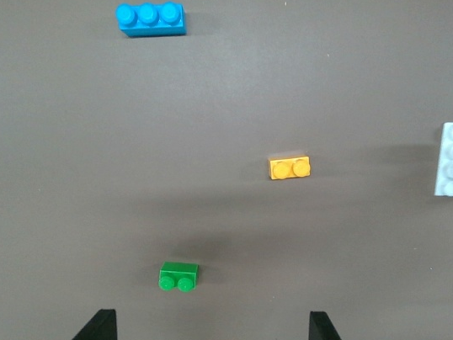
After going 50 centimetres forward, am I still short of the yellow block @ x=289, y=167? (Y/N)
N
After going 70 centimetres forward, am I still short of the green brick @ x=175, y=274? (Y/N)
N
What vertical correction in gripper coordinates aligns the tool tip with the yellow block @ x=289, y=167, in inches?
up by 2.9
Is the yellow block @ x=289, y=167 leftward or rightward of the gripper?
right
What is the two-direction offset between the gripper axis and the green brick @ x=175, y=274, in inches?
left by 3.7, down by 4.4
